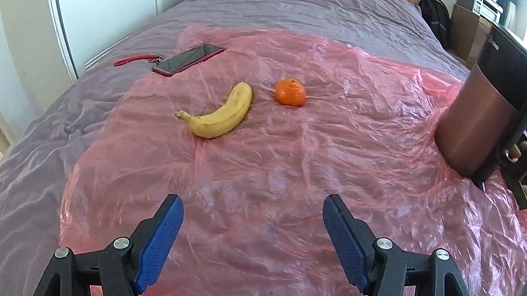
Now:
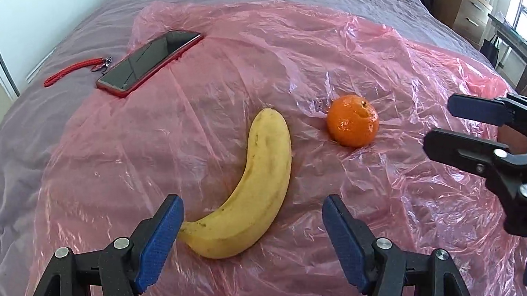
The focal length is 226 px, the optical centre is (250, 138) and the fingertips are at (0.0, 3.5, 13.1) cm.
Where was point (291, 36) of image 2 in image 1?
[273, 51]
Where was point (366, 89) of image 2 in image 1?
[309, 80]
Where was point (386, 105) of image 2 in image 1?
[320, 89]
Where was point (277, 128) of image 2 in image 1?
[245, 89]
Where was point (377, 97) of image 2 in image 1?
[315, 85]
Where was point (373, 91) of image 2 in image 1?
[313, 81]
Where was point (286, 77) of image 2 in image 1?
[259, 71]
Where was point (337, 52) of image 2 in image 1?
[298, 60]
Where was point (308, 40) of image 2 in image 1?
[282, 53]
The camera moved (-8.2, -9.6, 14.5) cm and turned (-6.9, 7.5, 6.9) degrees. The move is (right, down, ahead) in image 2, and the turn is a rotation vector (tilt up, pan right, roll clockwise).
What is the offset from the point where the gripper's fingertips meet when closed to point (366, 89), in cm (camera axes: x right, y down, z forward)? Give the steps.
In image 1: (309, 80)
Lens distortion: too large to triangulate
Depth by eye ≈ 20.4 cm
Right of the camera ≈ 11.8 cm
Down from the camera ≈ -4.9 cm
From the fingertips = (right, down, depth) − fingertips = (11.8, -4.9, 20.4) − (0.0, 3.5, 13.1) = (11.8, -8.4, 7.3) cm
Between the fingers? no
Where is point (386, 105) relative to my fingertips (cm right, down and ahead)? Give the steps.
In image 1: (320, 89)
Lens distortion: too large to triangulate
Depth by eye ≈ 19.7 cm
Right of the camera ≈ 13.7 cm
Down from the camera ≈ -3.3 cm
From the fingertips = (right, down, depth) − fingertips = (13.7, -3.3, 19.7) − (0.0, 3.5, 13.1) = (13.7, -6.8, 6.6) cm
Between the fingers? no
